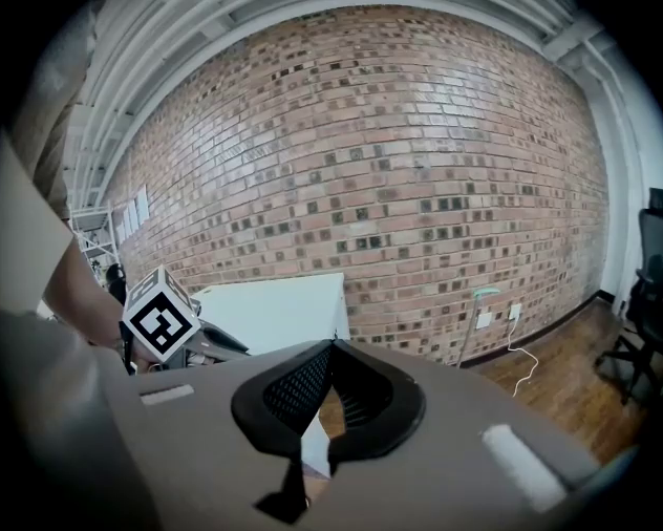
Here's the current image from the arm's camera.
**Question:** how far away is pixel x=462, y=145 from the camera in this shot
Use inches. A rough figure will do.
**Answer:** roughly 17 inches

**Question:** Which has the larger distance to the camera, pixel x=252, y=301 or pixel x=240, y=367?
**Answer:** pixel x=252, y=301

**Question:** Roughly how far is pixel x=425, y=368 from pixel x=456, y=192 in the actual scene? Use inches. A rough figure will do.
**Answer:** roughly 29 inches

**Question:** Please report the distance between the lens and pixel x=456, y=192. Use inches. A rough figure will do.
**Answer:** roughly 20 inches

